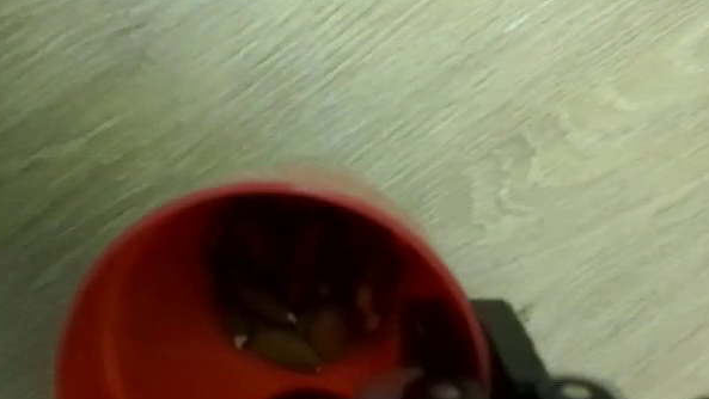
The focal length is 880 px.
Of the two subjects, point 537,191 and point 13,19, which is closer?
point 13,19

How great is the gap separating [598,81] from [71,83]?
0.649 ft

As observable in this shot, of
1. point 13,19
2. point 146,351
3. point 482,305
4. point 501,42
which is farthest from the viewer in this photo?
point 501,42

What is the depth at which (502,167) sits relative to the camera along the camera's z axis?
13.73 inches

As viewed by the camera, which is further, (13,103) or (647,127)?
(647,127)

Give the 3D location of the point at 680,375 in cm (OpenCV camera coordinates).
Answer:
(14.7, 8.0, 40.5)

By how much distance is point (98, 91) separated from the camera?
0.293 metres

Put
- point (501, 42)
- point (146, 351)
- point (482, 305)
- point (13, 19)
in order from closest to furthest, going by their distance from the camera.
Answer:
1. point (482, 305)
2. point (146, 351)
3. point (13, 19)
4. point (501, 42)

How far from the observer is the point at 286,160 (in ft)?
1.050

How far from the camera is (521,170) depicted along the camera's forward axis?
0.352 meters

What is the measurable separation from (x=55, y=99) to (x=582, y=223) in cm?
21.2

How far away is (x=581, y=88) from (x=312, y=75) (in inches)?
4.25

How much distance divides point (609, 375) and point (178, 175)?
0.212 meters

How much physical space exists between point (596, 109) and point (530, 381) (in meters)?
0.238

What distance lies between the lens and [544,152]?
353 millimetres

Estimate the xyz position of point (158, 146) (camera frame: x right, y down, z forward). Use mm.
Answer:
(-68, -18, 304)

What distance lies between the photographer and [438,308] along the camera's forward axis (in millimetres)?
158

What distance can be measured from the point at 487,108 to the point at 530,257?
0.066 meters

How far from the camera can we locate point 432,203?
1.126ft

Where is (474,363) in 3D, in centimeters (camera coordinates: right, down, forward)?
(1.9, 2.7, 14.2)

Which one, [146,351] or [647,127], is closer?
[146,351]

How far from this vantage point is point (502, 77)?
0.339 m

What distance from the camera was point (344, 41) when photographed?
0.316 m
